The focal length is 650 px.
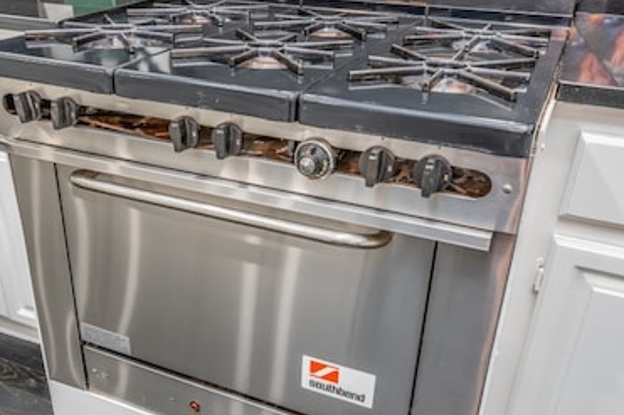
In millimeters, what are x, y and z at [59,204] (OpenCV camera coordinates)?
(-464, -6, 1180)

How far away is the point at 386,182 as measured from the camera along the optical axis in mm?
890

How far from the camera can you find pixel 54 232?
1214 mm

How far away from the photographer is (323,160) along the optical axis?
89 centimetres

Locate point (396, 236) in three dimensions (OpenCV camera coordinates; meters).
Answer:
(0.12, 0.04, 0.94)

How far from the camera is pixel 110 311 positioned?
124 centimetres

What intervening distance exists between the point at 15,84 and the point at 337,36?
571 millimetres

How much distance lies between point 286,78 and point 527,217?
0.45 metres

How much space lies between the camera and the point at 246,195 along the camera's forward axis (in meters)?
0.98

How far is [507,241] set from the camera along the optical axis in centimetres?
88

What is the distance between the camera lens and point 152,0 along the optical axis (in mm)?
1509

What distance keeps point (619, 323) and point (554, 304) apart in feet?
0.33

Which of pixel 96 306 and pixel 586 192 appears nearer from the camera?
pixel 586 192

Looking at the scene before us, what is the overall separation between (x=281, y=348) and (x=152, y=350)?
0.30 m

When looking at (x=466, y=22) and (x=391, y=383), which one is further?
(x=466, y=22)

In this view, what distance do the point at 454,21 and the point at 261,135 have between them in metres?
0.63

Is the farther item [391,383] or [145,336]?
[145,336]

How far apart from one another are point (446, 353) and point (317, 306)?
0.69ft

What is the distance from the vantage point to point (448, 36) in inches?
47.0

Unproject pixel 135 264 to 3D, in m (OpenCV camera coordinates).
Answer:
(-0.32, 0.10, 1.16)

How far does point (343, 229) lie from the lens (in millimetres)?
961
